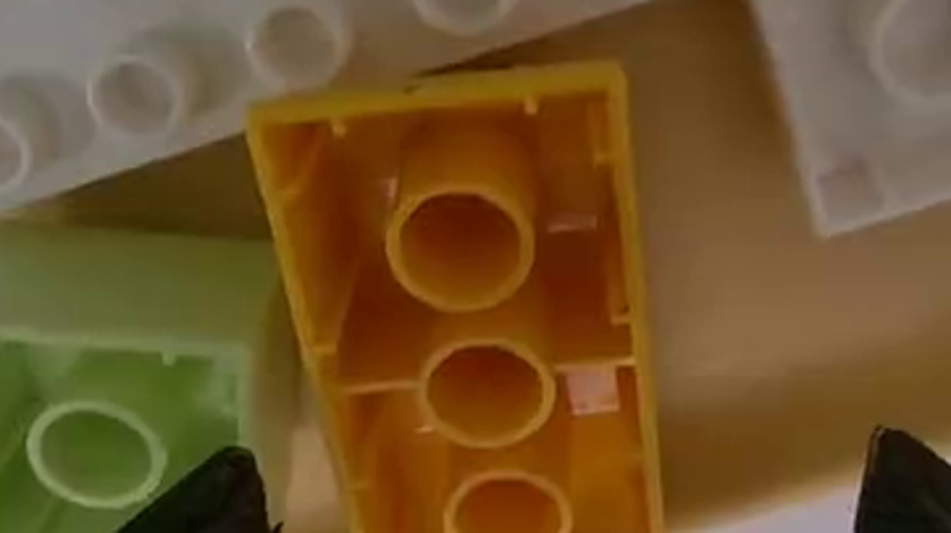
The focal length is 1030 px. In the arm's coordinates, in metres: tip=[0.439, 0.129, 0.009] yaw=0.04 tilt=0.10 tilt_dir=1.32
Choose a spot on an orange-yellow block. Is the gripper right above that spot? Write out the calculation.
Orange-yellow block: pixel (458, 229)
Spot straight below the gripper: (561, 433)
Offset right in the image ≈ -0.009 m
Offset up in the image ≈ 0.022 m
Image right, in the arm's axes = (cos(yaw), sin(yaw)) = (cos(0.04), sin(0.04)) = (0.999, 0.040)
Image up, in the arm's axes = (-sin(yaw), cos(yaw)) = (-0.040, 0.999)
Move = offset right × image right + offset up × image up = -0.009 × (0.999, 0.040) + 0.022 × (-0.040, 0.999) = (-0.010, 0.022) m
New position = tip + move = (0.439, 0.129) + (-0.010, 0.022) = (0.429, 0.151) m
Distance to move = √((-0.010)² + 0.022²) = 0.024 m
Lined up (within 0.02 m)? 0.024 ≥ 0.02, so no
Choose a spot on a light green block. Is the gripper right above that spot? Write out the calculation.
Light green block: pixel (90, 363)
Spot straight below the gripper: (561, 433)
Offset right in the image ≈ -0.046 m
Offset up in the image ≈ 0.009 m
Image right, in the arm's axes = (cos(yaw), sin(yaw)) = (cos(0.04), sin(0.04)) = (0.999, 0.040)
Image up, in the arm's axes = (-sin(yaw), cos(yaw)) = (-0.040, 0.999)
Move = offset right × image right + offset up × image up = -0.046 × (0.999, 0.040) + 0.009 × (-0.040, 0.999) = (-0.046, 0.007) m
New position = tip + move = (0.439, 0.129) + (-0.046, 0.007) = (0.393, 0.136) m
Distance to move = √((-0.046)² + 0.007²) = 0.047 m
Lined up (within 0.02 m)? 0.047 ≥ 0.02, so no
